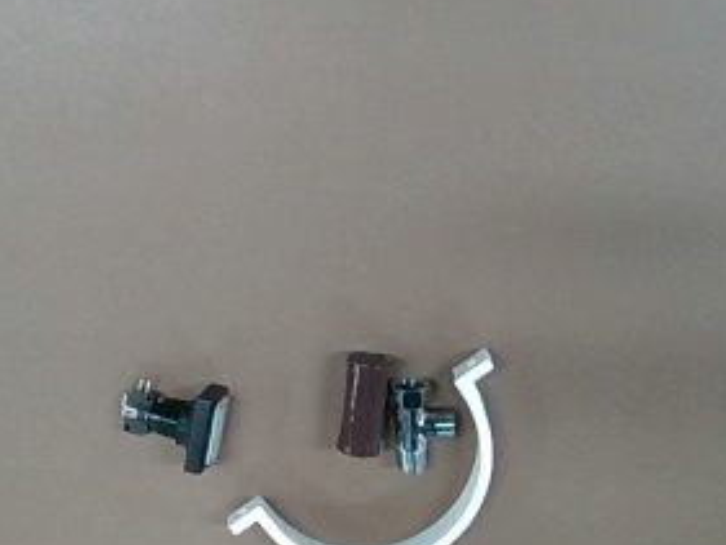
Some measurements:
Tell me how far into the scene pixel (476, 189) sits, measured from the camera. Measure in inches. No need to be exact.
I'd say 24 inches.
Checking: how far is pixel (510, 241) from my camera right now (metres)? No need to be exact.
Roughly 0.63 metres from the viewpoint.
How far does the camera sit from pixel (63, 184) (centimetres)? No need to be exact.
Somewhere near 61 centimetres.
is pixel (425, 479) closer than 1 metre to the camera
yes
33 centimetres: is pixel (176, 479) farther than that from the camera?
yes
